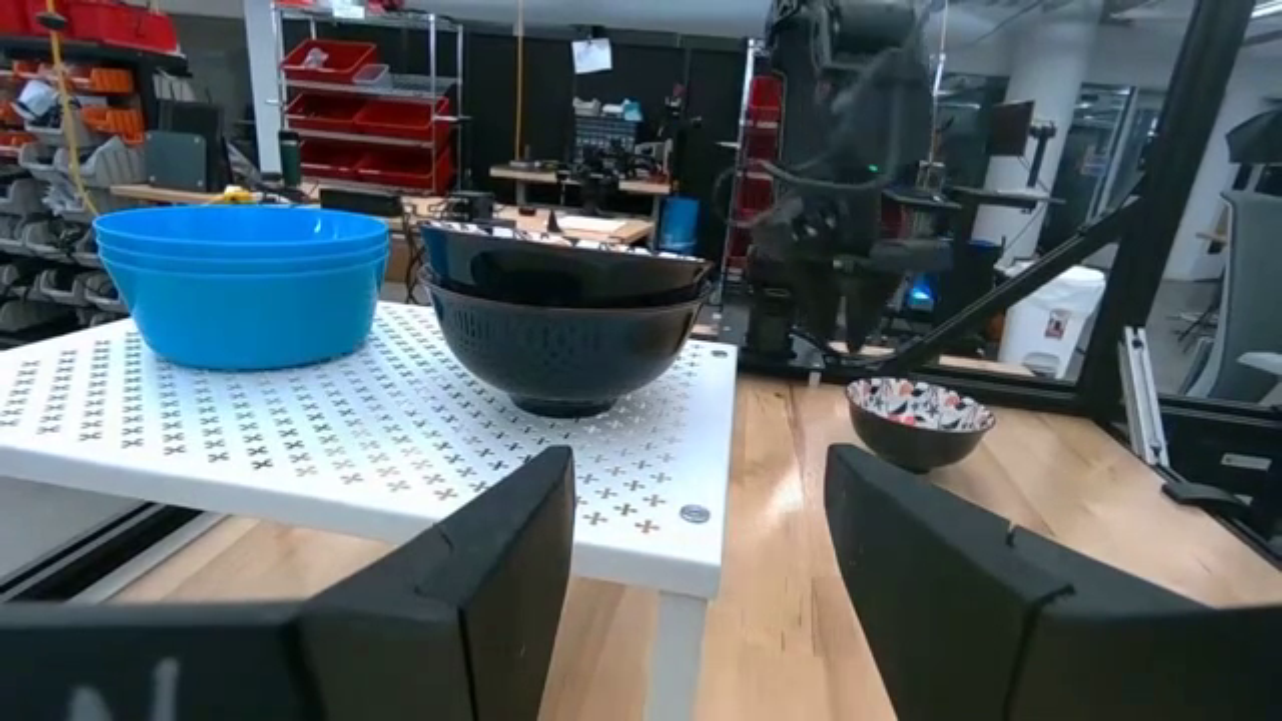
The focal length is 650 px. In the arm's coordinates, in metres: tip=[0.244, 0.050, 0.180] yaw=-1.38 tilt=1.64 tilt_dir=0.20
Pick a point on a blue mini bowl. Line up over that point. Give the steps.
Blue mini bowl: at (175, 263)
Going straight down, the gripper lands: below the picture
Gap right in the picture: about -0.197 m
Gap up in the picture: about 0.153 m
Picture right, in the arm's axes = (cos(yaw), sin(yaw)) = (cos(-1.38), sin(-1.38)) = (0.190, -0.982)
Picture up, in the arm's axes = (-sin(yaw), cos(yaw)) = (0.982, 0.190)
Move = gap right * picture right + gap up * picture up = -0.197 * (0.190, -0.982) + 0.153 * (0.982, 0.190) = (0.113, 0.223) m
New position = tip + move = (0.244, 0.050) + (0.113, 0.223) = (0.357, 0.273) m
Distance to move = sqrt(0.113^2 + 0.223^2) = 0.250 m
Lined up already (within 0.02 m)? 0.250 >= 0.02, so no
